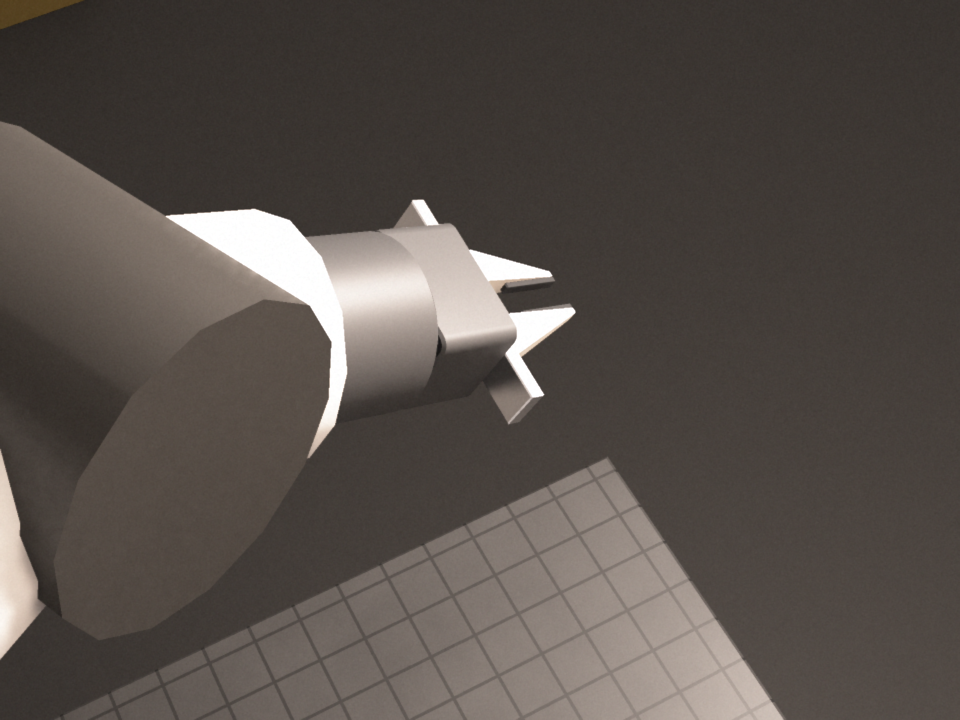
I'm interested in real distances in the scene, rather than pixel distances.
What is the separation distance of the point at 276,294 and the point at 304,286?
40 mm

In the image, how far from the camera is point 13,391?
351 millimetres

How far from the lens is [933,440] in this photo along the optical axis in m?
1.670

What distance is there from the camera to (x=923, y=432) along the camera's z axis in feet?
5.499

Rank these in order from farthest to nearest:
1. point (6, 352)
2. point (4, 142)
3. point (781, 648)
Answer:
point (781, 648)
point (4, 142)
point (6, 352)

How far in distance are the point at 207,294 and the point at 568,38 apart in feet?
5.773

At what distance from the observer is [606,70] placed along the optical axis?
2.022 metres

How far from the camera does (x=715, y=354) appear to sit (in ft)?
5.725

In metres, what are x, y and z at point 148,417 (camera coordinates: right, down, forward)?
(-0.079, 0.014, 0.352)

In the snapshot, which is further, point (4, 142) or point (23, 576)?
point (4, 142)

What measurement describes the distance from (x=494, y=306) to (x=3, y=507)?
0.190 m

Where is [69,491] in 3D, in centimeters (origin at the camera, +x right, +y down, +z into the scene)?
(-9.5, 3.0, 34.3)

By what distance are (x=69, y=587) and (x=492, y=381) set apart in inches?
7.20

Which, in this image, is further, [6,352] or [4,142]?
[4,142]

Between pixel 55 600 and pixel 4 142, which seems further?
pixel 4 142

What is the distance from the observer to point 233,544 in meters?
0.423

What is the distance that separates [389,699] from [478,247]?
3.720 ft

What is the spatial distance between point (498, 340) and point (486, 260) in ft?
0.173

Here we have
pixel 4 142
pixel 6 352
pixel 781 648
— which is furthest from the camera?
pixel 781 648

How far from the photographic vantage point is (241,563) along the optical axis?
1.600m

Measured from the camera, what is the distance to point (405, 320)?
0.455m

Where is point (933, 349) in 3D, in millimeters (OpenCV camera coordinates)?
(533, -12, 1742)

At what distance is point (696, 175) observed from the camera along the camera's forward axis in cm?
190.8
